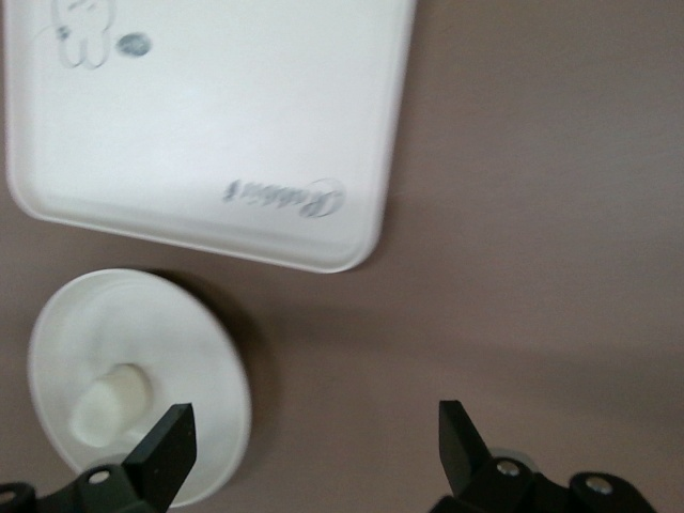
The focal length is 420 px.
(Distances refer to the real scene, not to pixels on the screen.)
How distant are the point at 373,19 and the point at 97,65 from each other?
0.696 ft

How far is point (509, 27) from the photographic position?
24.6 centimetres

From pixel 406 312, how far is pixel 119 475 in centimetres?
20.8

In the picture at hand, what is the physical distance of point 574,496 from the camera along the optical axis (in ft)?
0.311

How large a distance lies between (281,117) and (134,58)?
0.125 m

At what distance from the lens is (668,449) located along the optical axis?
259 millimetres

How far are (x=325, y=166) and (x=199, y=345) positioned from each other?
170mm

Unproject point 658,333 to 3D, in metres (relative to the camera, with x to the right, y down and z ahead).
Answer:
(0.193, 0.046, 0.251)

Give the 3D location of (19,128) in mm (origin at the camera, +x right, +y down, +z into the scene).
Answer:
(-267, -106, 336)

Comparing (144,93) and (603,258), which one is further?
(144,93)

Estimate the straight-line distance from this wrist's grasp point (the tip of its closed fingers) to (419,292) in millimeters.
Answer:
138

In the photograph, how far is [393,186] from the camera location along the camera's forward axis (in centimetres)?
27.6

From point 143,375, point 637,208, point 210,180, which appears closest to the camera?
point 637,208

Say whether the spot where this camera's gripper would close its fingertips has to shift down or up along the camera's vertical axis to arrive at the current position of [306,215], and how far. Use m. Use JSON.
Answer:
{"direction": "up", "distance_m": 0.090}

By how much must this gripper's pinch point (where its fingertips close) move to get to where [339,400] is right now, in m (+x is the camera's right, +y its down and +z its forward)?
(0.007, 0.046, 0.144)

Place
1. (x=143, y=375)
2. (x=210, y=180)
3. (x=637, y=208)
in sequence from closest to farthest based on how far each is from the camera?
1. (x=637, y=208)
2. (x=210, y=180)
3. (x=143, y=375)

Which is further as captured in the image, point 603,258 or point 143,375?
point 143,375

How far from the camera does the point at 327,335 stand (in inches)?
11.89

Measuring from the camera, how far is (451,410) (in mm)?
137

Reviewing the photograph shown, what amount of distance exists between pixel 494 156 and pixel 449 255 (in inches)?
2.70

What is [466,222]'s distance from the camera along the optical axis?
0.268 m

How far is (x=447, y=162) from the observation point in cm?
26.6

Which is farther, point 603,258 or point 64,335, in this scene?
point 64,335

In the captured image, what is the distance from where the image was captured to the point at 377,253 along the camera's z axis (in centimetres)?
28.5

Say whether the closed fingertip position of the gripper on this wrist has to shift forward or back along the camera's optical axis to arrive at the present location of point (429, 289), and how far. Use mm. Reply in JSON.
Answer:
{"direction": "forward", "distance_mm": 116}

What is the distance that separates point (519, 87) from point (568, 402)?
0.668 feet

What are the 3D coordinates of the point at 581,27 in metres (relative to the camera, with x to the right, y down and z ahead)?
(0.137, -0.134, 0.237)
